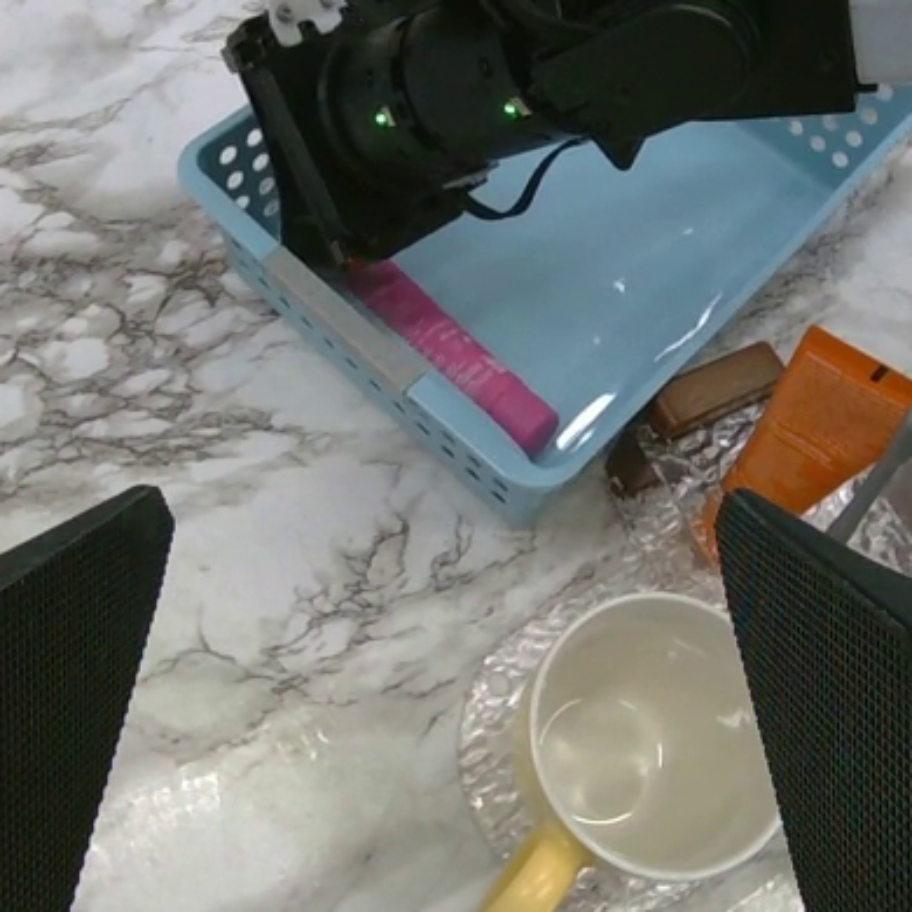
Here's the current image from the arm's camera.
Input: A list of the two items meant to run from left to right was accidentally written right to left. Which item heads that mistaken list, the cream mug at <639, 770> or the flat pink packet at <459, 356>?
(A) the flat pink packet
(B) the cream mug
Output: B
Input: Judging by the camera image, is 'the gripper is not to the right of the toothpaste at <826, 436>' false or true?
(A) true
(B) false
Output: A
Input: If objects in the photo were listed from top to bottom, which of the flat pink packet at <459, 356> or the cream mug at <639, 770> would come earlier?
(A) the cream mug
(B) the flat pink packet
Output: B
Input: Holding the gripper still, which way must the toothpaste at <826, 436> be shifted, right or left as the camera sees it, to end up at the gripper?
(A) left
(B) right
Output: A
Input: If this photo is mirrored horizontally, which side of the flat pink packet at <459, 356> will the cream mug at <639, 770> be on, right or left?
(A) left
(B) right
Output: A
